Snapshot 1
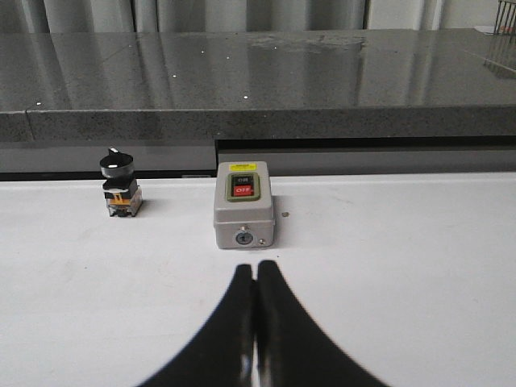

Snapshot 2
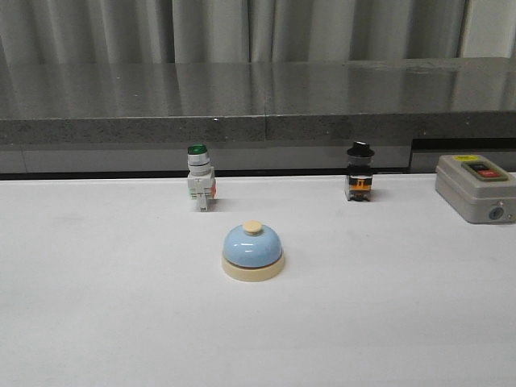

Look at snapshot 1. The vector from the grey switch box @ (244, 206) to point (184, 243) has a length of 8 cm.
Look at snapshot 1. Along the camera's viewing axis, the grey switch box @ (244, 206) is 37 cm out.
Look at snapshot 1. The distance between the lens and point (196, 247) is 40 cm.
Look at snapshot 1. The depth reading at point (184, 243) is 41 cm.
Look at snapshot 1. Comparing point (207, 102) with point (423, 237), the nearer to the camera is point (423, 237).
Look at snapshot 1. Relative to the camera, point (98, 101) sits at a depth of 51 cm.
